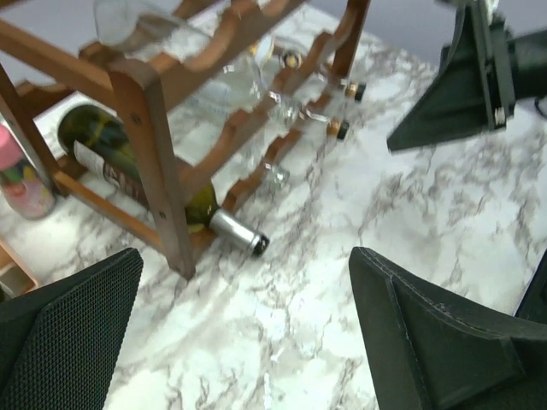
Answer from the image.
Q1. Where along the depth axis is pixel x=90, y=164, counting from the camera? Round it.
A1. roughly 44 centimetres

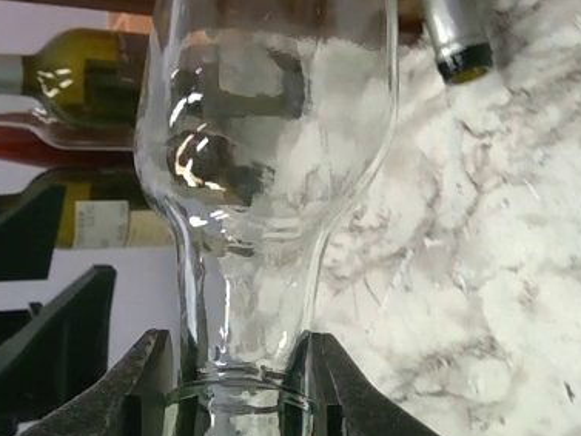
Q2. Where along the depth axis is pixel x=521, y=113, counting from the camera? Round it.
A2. roughly 37 centimetres

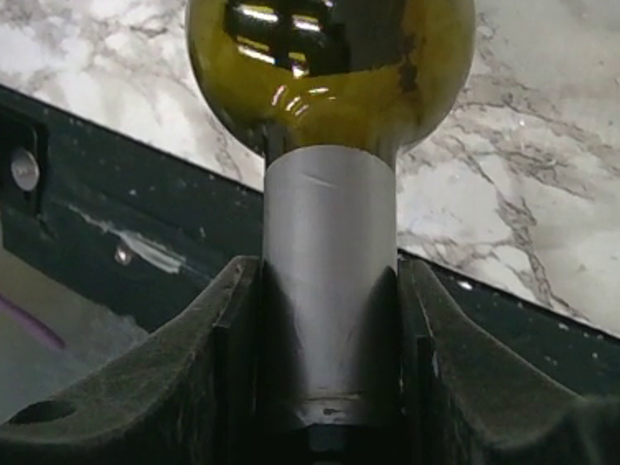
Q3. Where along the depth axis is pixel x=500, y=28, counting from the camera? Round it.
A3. roughly 29 centimetres

